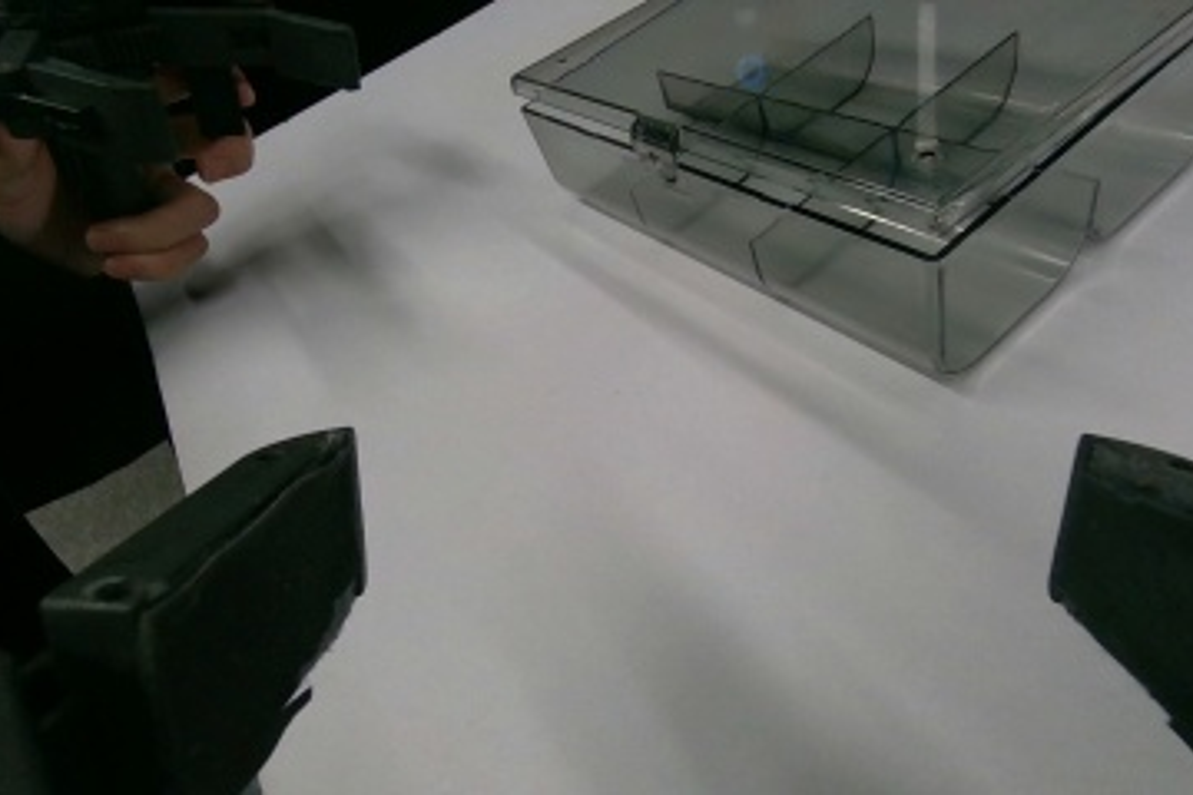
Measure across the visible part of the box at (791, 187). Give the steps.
Physical span ≈ 19.4 cm
Opposite edges: (565, 187), (1161, 187)
Span in pixels = 1161 - 565 = 596 px
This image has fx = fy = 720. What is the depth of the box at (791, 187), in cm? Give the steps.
Depth = focal length · physical span / span in pixels = 720 · 19.4 / 596 = 23.4 cm
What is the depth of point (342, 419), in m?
0.254
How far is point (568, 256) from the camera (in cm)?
27.5
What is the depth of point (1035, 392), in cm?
17.0
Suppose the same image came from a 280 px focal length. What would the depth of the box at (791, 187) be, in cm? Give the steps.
Depth = focal length · physical span / span in pixels = 280 · 19.4 / 596 = 9.1 cm
